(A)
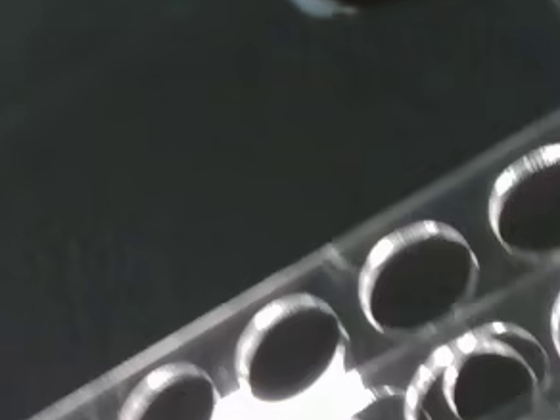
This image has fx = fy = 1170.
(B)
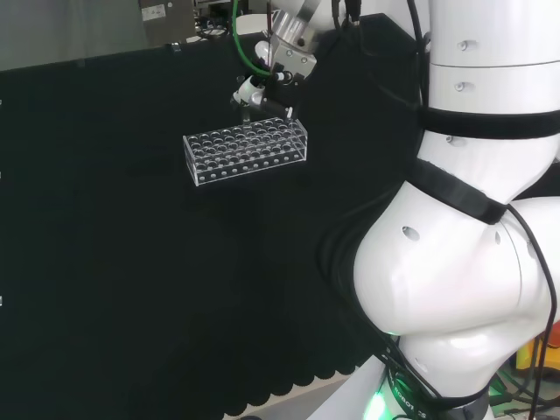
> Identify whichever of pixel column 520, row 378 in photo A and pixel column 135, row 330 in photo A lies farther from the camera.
pixel column 135, row 330 in photo A
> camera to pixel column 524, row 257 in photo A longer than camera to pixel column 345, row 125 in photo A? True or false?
False.
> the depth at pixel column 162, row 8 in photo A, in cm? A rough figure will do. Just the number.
40
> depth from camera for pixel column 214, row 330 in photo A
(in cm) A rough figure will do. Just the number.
30
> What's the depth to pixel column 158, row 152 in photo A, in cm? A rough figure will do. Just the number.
36
